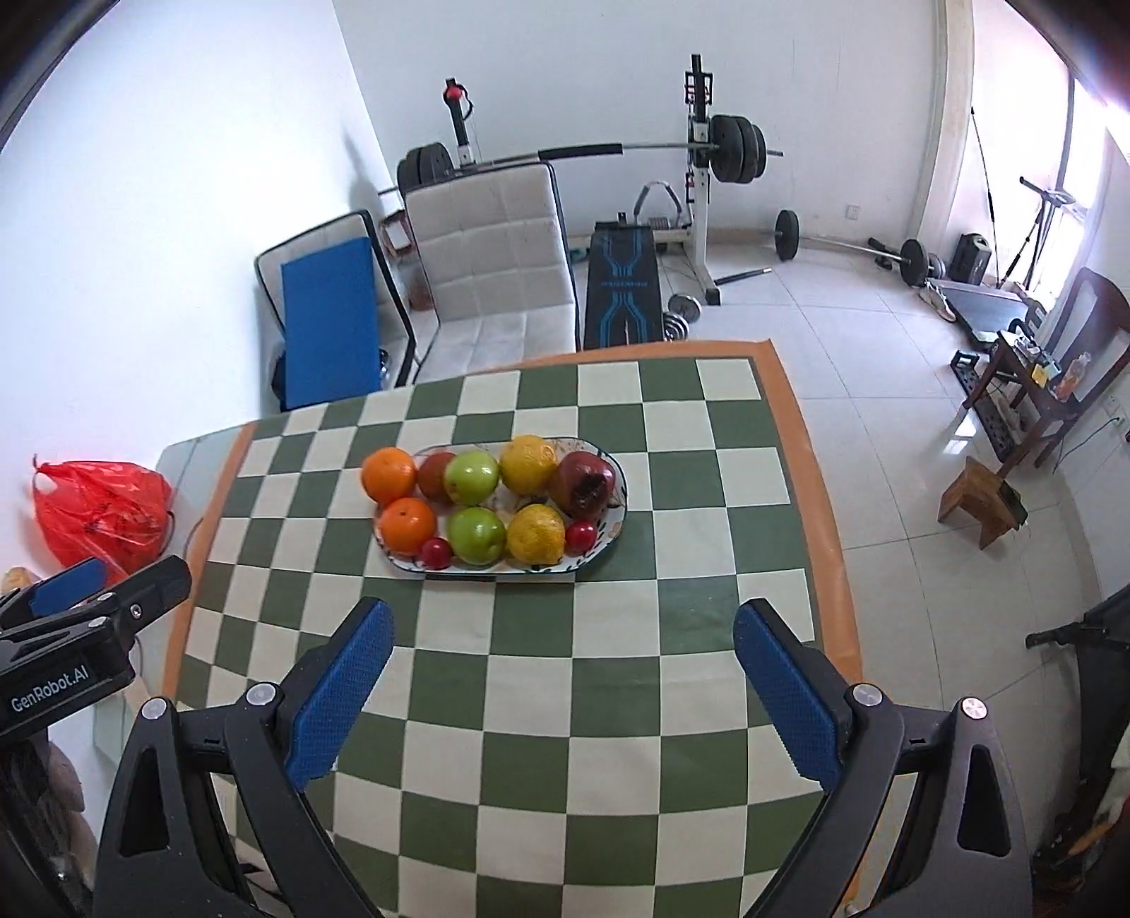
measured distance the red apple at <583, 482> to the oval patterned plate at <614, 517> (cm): 5.4
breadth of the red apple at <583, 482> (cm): 5.8
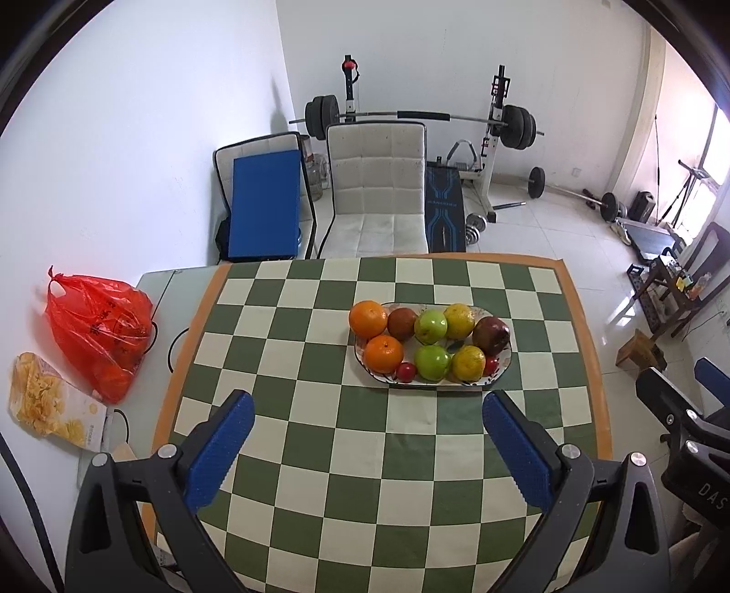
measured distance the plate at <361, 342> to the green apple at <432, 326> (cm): 12.4
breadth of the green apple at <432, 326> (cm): 5.7
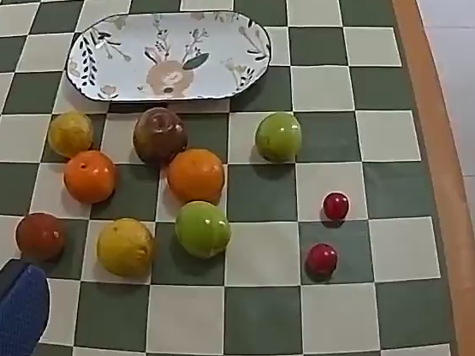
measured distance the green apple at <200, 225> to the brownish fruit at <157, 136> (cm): 12.1
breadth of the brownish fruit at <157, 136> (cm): 6.5
